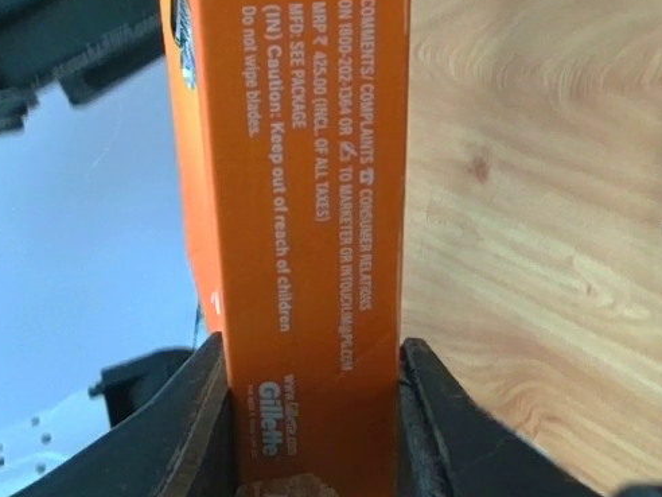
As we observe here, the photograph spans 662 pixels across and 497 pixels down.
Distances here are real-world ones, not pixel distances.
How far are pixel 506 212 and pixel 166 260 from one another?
46.5 centimetres

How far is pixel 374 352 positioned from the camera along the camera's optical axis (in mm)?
115

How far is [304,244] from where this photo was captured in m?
0.106

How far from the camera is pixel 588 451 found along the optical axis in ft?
1.228

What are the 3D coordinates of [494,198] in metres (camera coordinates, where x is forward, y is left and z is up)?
(0.439, -0.082, 0.025)

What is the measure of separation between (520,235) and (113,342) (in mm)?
517

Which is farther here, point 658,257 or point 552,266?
point 552,266

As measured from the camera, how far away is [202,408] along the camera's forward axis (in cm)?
10.8

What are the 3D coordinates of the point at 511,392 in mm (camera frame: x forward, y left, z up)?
(421, -87, -70)

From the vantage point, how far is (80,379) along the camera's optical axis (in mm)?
828

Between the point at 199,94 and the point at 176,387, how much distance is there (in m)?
0.042

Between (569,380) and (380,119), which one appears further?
(569,380)

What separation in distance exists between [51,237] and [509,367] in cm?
49.3

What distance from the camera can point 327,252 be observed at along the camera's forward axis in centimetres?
10.7

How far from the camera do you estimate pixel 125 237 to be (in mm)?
802

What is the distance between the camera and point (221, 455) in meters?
0.106

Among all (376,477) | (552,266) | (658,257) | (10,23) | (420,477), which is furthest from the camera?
(552,266)

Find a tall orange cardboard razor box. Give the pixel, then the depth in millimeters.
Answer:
(284, 77), 95 millimeters
